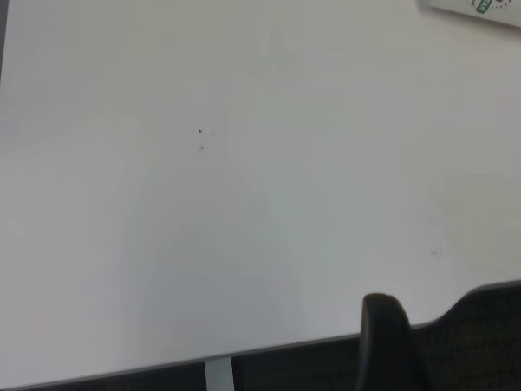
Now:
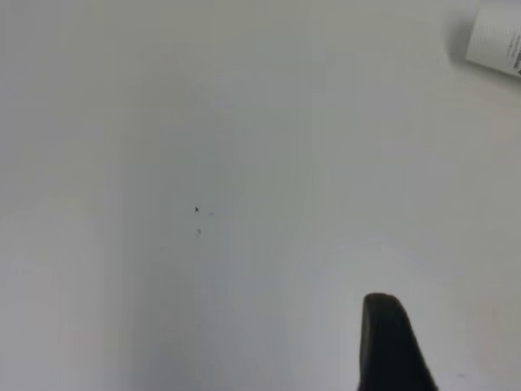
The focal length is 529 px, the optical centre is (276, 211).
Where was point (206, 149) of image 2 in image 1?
[211, 84]
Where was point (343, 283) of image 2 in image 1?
[333, 187]
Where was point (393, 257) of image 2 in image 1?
[376, 164]
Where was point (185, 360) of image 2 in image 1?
[193, 251]
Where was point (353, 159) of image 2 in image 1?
[340, 88]
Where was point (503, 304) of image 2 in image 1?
[475, 199]
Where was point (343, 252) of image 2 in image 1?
[332, 162]
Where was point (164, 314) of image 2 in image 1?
[174, 215]
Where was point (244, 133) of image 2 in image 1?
[244, 70]
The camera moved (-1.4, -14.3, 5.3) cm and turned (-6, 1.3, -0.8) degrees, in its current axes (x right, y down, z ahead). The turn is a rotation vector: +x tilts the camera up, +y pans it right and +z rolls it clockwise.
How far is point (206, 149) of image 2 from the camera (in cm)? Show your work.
In image 1: (211, 84)
Lens distortion: small
With the camera's turn undone = (211, 84) rotated by (6, -1.3, 0.8) degrees = (199, 22)
Shift in y = 22 − 149 = -127 px
Pixels from centre = 22 − 211 = -189 px
Depth = (focal length × move down − pixels from centre × move ahead) ÷ shift = (529 × (-14.3) − (-189) × 5.3) ÷ (-127) = (-7564.7 − (-1001.7)) ÷ (-127) = -6563 ÷ (-127) = 51.7 cm
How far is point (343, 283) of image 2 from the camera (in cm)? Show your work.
In image 1: (333, 187)
Lens distortion: small
With the camera's turn undone = (333, 187) rotated by (6, -1.3, 0.8) degrees = (322, 132)
Shift in y = 132 − 283 = -151 px
Pixels from centre = 132 − 211 = -79 px
Depth = (focal length × move down − pixels from centre × move ahead) ÷ shift = (529 × (-14.3) − (-79) × 5.3) ÷ (-151) = (-7564.7 − (-418.7)) ÷ (-151) = -7146 ÷ (-151) = 47.3 cm
